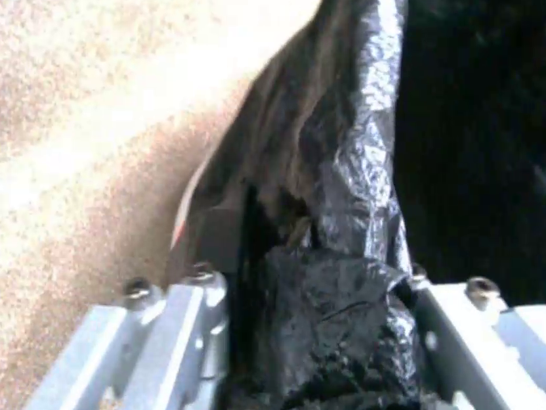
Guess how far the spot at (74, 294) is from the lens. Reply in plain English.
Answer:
The spot at (74, 294) has a depth from the camera of 10.0in.
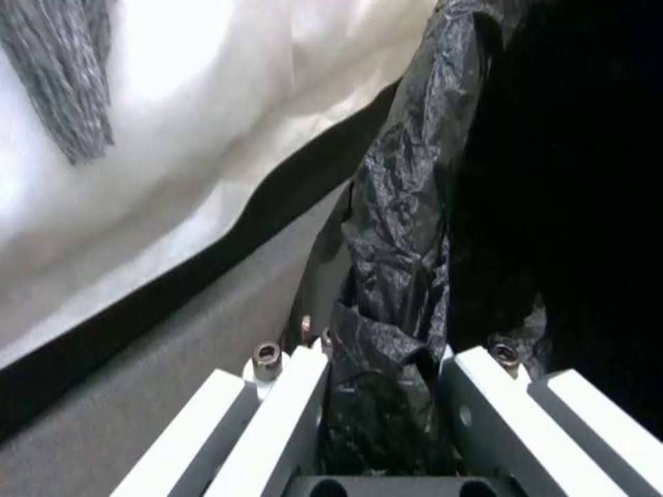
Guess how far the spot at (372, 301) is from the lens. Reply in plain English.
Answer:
The spot at (372, 301) has a depth from the camera of 3.8in.
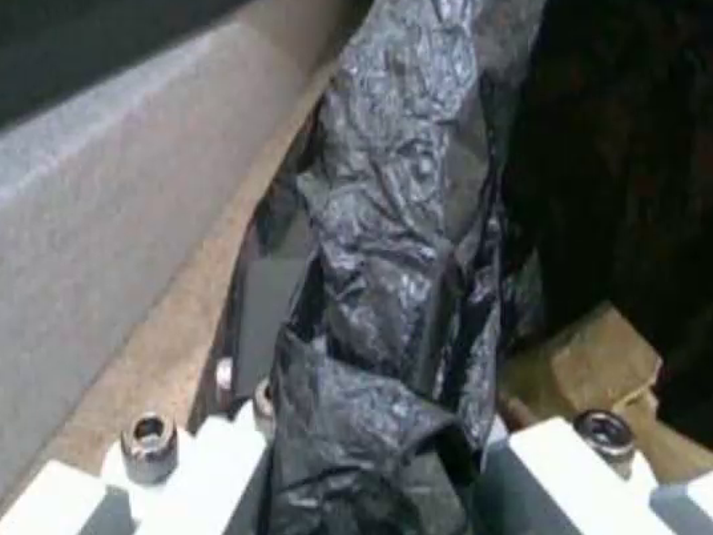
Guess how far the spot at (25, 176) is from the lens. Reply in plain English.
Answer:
The spot at (25, 176) has a depth from the camera of 13.5in.
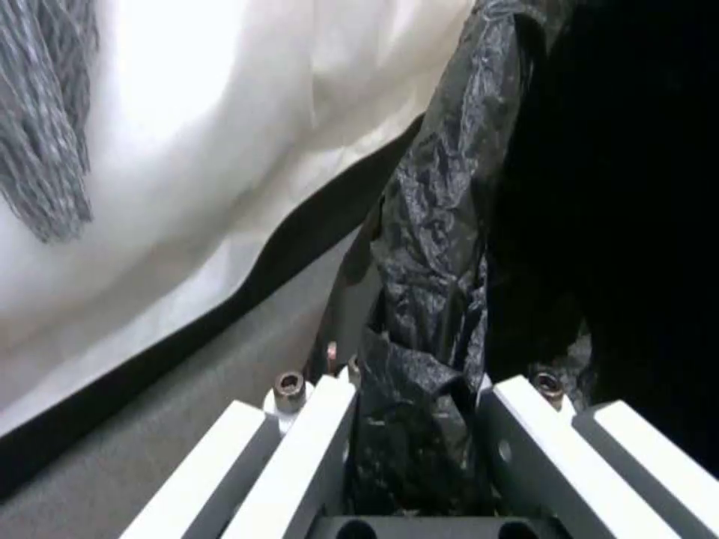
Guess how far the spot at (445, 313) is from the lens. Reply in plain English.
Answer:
The spot at (445, 313) has a depth from the camera of 3.8in.
